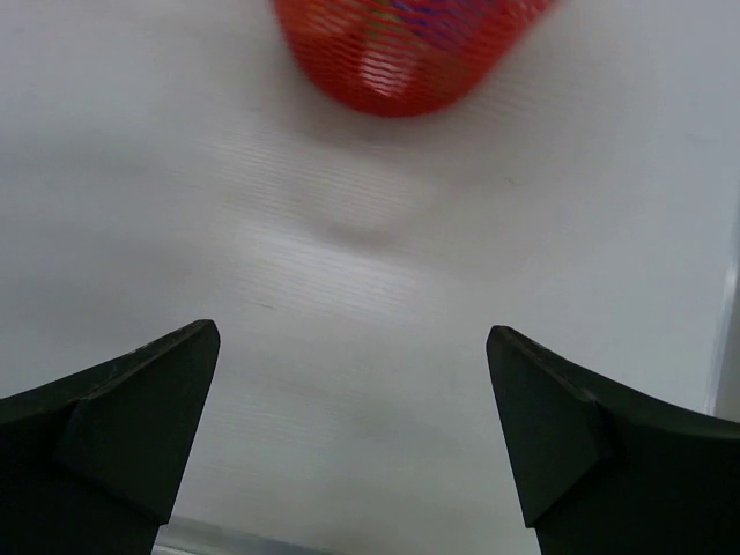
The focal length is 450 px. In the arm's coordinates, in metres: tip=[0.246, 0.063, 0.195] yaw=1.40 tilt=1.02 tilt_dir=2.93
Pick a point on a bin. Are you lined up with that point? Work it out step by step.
Bin: at (393, 58)
Where the gripper would land, going straight down: (345, 339)
Offset right in the picture ≈ 0.026 m
Offset up in the picture ≈ 0.177 m
Picture right, in the arm's axes = (cos(yaw), sin(yaw)) = (cos(1.40), sin(1.40)) = (0.170, 0.985)
Picture up, in the arm's axes = (-sin(yaw), cos(yaw)) = (-0.985, 0.170)
Move = offset right × picture right + offset up × picture up = 0.026 × (0.170, 0.985) + 0.177 × (-0.985, 0.170) = (-0.170, 0.056) m
New position = tip + move = (0.246, 0.063) + (-0.170, 0.056) = (0.076, 0.119) m
Length of the move = √((-0.170)² + 0.056²) = 0.179 m
Lined up (within 0.02 m)? 0.179 ≥ 0.02, so no
